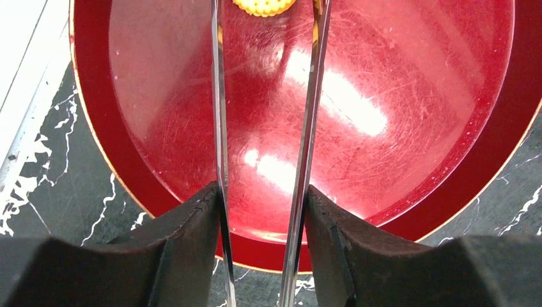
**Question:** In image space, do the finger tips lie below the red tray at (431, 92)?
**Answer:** Yes.

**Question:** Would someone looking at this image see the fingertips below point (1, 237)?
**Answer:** No.

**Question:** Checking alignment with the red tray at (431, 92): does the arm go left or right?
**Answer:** Right, no doubt.

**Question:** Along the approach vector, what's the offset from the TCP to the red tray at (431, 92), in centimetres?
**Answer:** The red tray at (431, 92) is 8.4 centimetres ahead.

